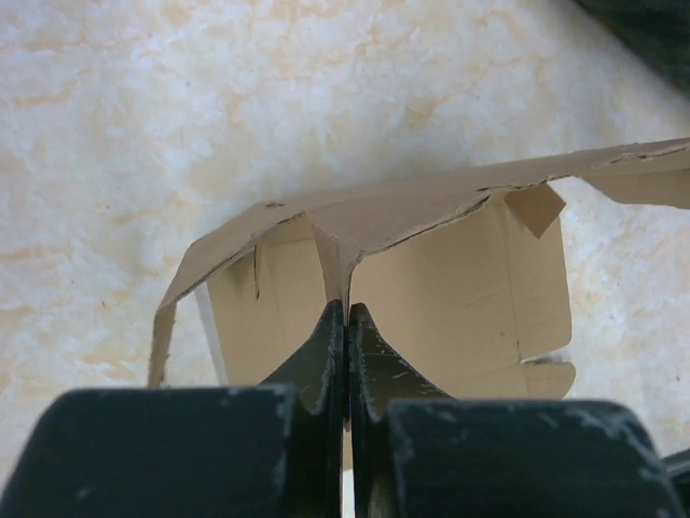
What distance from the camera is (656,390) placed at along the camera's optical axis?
0.50 metres

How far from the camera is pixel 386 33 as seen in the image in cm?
45.3

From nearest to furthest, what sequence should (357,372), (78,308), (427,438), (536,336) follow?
1. (427,438)
2. (357,372)
3. (78,308)
4. (536,336)

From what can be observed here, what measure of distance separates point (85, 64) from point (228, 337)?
29.5 centimetres

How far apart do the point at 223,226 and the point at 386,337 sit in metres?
0.20

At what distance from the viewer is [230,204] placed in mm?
419

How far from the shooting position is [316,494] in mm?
60

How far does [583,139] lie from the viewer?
49.3cm

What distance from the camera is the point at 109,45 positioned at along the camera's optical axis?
40.3 cm

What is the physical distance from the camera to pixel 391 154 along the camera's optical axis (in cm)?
45.0

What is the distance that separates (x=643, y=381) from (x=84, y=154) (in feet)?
2.16

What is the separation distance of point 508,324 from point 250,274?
281 millimetres

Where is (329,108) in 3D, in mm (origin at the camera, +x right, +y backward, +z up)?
(-22, -440, 158)

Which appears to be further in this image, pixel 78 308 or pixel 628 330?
pixel 628 330

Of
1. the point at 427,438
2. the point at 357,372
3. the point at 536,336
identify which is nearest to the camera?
the point at 427,438

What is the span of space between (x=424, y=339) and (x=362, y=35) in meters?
0.33

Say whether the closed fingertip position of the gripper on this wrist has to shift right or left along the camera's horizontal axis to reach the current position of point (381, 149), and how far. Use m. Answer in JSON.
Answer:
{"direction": "right", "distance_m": 0.032}

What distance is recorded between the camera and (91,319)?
0.39 m

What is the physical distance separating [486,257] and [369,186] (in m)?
0.15

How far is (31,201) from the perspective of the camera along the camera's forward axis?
1.269 ft

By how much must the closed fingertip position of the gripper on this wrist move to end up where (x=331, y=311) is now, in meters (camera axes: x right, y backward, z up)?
(-0.007, 0.013, 0.003)

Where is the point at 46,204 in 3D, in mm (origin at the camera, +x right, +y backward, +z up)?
(-284, -389, 52)

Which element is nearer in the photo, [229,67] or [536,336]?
[229,67]

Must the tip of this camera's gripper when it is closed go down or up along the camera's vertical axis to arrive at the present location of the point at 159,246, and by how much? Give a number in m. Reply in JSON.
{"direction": "up", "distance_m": 0.032}

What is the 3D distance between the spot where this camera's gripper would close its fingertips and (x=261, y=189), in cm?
30.3

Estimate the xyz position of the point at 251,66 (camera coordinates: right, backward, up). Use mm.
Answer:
(-101, -426, 197)
